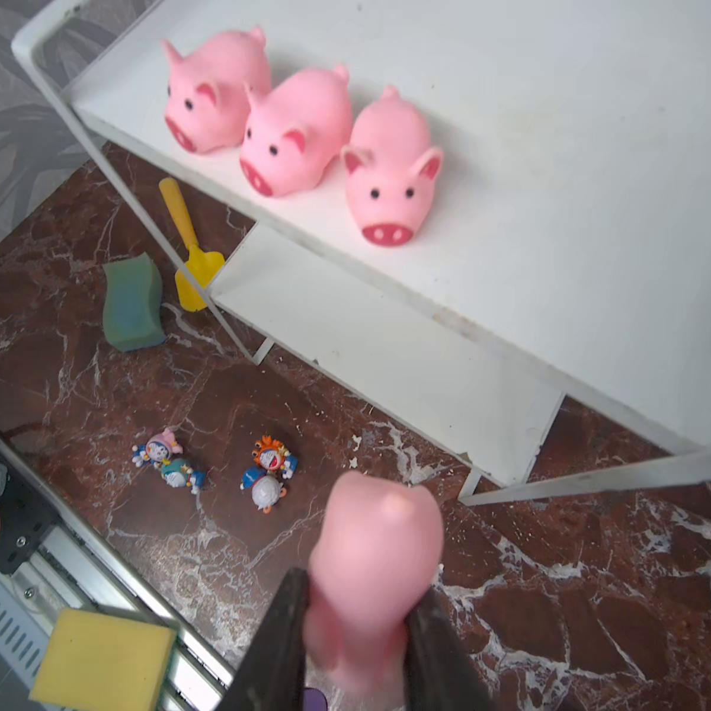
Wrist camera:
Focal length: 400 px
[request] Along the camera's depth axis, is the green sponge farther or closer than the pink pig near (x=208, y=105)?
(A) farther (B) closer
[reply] A
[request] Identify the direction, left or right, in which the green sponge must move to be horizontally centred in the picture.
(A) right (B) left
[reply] A
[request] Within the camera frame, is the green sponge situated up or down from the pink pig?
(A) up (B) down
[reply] B
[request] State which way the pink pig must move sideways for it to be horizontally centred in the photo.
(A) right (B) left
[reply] A
